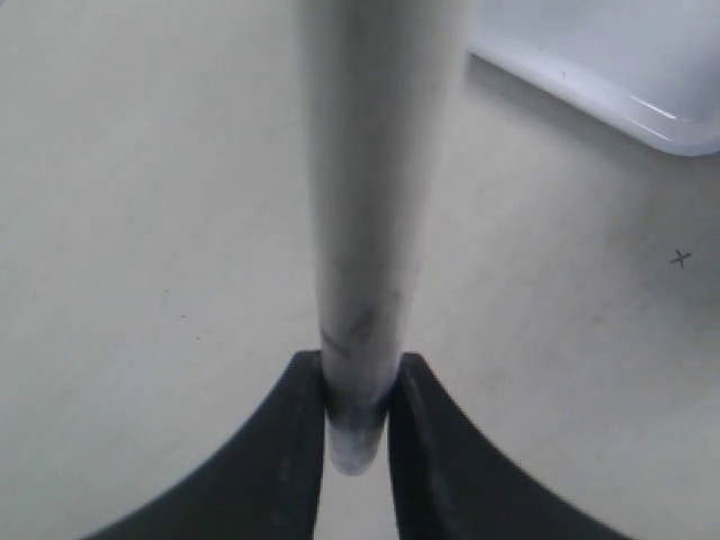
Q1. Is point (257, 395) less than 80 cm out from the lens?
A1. yes

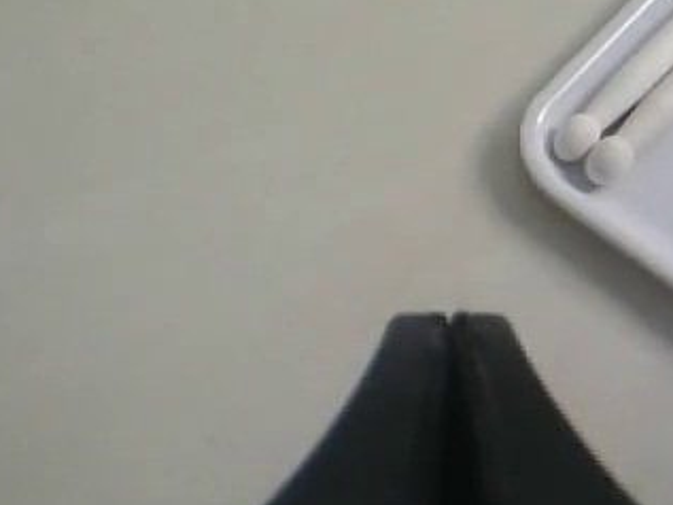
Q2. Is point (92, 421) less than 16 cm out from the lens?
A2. no

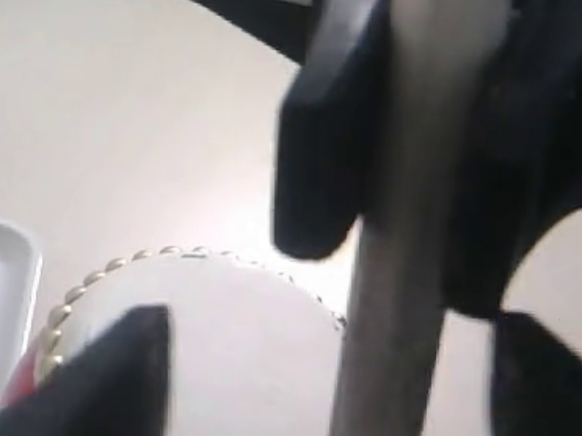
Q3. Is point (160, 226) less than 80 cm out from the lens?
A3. yes

